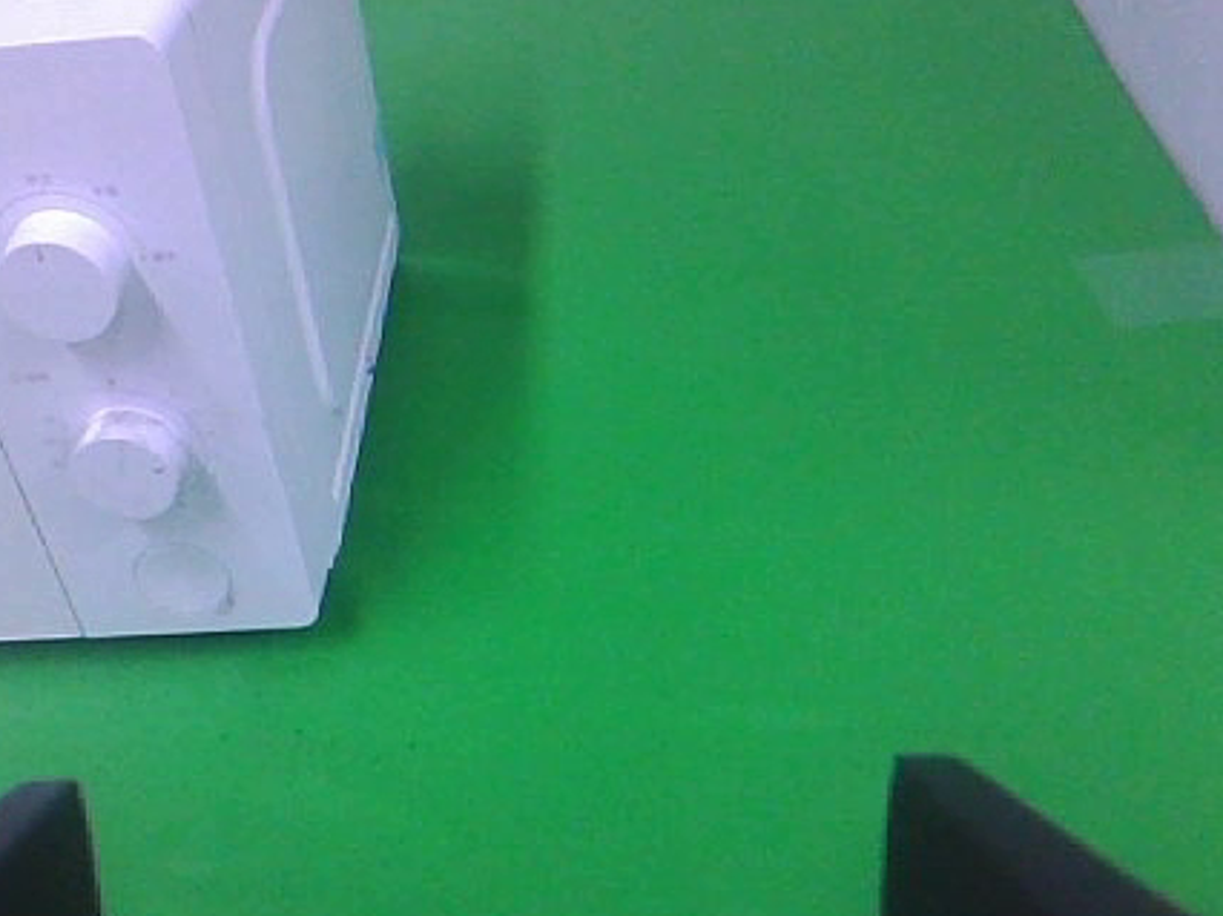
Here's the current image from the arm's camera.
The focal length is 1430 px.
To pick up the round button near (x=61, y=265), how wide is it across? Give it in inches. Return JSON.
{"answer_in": 1.4}
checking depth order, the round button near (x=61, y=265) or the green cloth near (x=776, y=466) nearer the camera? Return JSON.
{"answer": "round button"}
